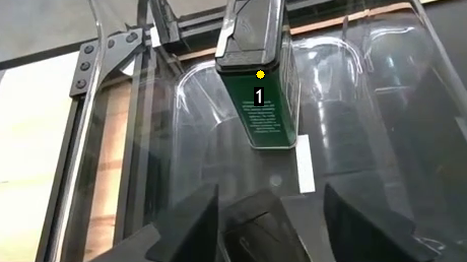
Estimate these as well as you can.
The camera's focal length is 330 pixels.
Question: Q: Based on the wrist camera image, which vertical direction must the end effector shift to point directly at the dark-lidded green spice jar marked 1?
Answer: Up.

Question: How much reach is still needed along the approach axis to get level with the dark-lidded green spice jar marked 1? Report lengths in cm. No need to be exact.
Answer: 6 cm.

